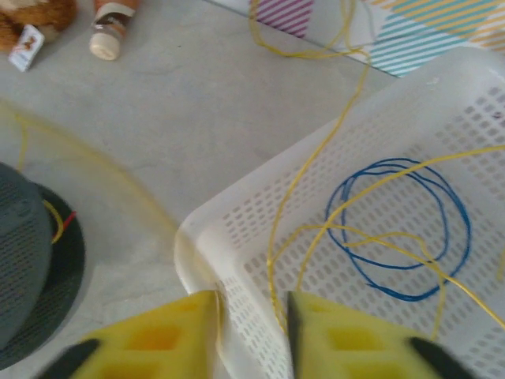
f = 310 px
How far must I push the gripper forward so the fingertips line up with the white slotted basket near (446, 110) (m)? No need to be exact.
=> The white slotted basket near (446, 110) is 0.27 meters ahead.
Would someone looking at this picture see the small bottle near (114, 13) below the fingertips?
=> No.
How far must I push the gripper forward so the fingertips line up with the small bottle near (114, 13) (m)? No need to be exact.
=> The small bottle near (114, 13) is 0.38 meters ahead.
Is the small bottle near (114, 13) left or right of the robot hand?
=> Hmm, left.
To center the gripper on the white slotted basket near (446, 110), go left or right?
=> Right!
